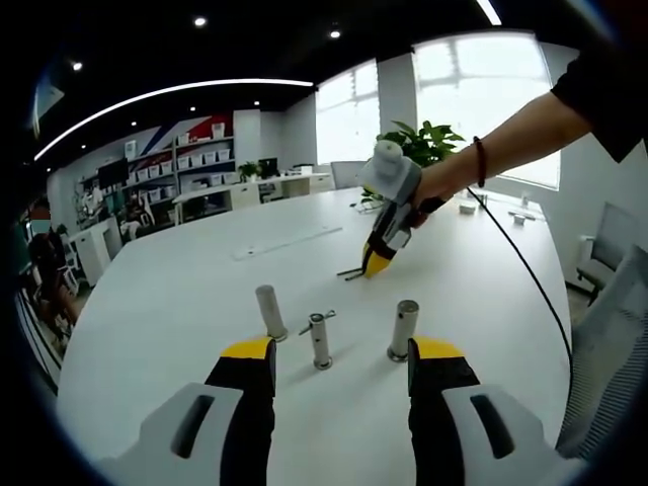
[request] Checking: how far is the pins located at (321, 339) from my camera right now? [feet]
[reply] about 0.6 feet
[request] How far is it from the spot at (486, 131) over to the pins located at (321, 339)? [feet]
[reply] about 8.6 feet
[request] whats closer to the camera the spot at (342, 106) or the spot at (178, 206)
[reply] the spot at (178, 206)
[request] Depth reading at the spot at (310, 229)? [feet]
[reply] about 2.0 feet
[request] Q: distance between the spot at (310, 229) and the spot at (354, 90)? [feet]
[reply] about 12.2 feet
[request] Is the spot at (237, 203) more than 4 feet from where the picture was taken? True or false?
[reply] true
